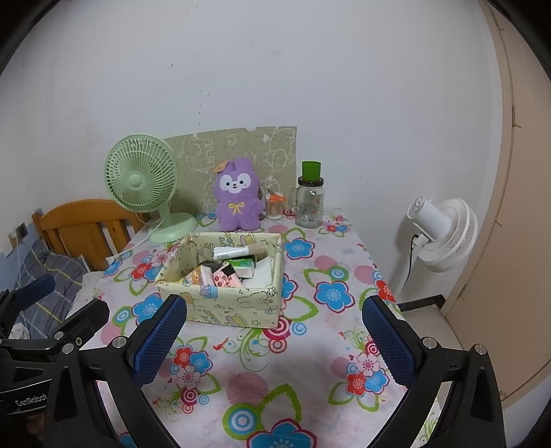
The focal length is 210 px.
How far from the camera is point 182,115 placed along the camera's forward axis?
0.553m

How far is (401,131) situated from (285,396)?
0.816 metres

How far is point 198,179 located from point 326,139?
446mm

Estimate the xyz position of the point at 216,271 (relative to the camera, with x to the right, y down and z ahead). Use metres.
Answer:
(-0.100, 0.062, 0.354)

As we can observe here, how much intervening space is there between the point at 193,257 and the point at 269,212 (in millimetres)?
308

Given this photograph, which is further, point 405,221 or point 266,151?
point 405,221

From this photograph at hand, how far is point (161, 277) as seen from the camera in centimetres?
30.7

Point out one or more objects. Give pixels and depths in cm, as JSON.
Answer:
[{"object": "white fan", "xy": [441, 234], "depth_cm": 56.3}]

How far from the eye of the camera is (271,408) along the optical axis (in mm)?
215

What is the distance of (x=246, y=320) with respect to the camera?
0.317 meters

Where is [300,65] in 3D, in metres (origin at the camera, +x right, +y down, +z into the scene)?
(0.082, -0.516, 0.486)

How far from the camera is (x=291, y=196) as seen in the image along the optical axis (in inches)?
27.03

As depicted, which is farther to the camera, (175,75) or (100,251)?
(100,251)

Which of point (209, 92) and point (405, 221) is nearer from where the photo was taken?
point (209, 92)

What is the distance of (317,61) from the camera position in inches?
18.74

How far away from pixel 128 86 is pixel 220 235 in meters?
0.654

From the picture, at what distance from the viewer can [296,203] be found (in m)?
0.612

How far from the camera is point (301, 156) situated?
644 mm
